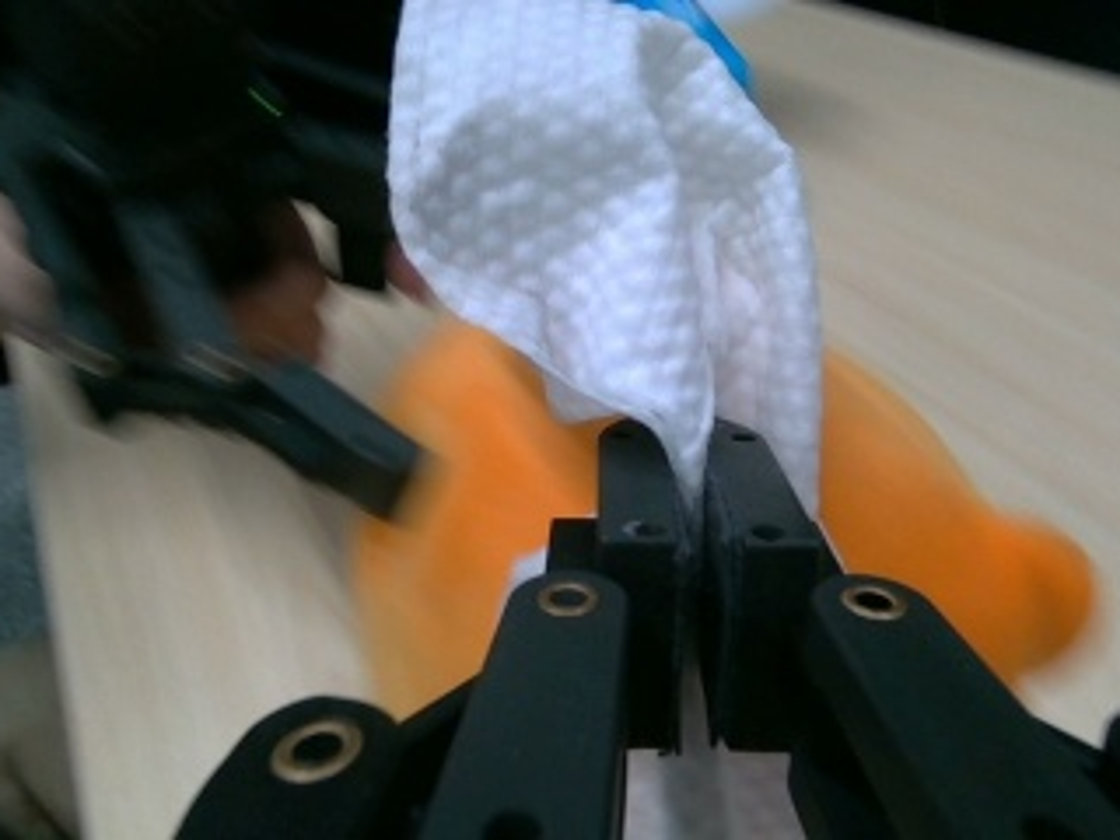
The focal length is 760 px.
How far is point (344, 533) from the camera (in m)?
0.25
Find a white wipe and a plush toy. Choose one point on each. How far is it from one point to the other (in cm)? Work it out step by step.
White wipe: at (596, 176), depth ≈ 9.7 cm
Plush toy: at (470, 379), depth ≈ 11.7 cm
Gap in the image plane ≈ 3.2 cm
Depth gap = 11.7 − 9.7 = 2.0 cm
Distance = √(gap in the image plane² + depth gap²) = √(3.2² + 2.0²) = 3.8 cm
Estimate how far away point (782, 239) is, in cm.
11.5
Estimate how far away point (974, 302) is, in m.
0.31
